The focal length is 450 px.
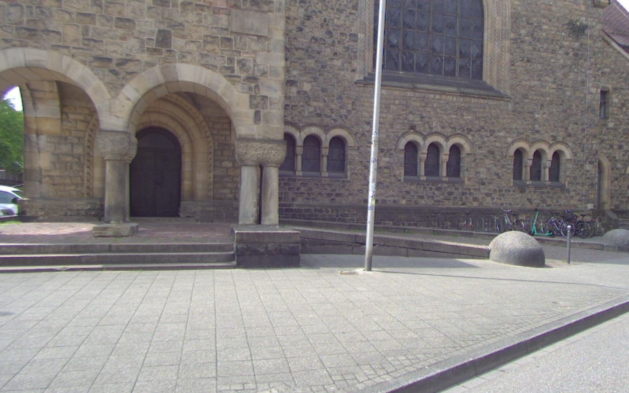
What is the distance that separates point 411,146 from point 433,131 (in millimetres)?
1088

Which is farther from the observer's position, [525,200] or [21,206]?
[525,200]

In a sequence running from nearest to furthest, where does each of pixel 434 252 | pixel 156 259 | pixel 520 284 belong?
pixel 520 284, pixel 156 259, pixel 434 252

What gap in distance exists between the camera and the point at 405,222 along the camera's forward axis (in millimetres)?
18337

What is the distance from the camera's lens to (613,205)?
2205 cm

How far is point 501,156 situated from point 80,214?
16379 mm

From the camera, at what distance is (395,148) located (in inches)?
722

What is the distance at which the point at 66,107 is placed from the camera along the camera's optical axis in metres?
14.2

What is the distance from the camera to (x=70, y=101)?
46.8 feet

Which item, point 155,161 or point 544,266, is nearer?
point 544,266

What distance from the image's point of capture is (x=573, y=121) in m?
20.2

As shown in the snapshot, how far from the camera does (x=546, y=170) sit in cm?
2024

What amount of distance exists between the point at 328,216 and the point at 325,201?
586mm

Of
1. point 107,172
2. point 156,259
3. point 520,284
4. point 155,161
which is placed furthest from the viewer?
point 155,161

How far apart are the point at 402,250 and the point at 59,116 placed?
11001 mm

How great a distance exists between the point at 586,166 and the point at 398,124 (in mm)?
9544

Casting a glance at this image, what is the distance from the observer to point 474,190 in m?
19.1

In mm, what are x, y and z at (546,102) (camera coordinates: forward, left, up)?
(19942, -10508, 4093)

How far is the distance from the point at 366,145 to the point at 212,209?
669 cm

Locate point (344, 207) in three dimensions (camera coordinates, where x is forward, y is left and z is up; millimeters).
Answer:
(17769, -1196, -432)

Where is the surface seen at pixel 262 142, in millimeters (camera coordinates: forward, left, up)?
(10048, 1146, 1129)

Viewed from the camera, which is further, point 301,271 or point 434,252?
point 434,252

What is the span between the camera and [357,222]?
15919 millimetres
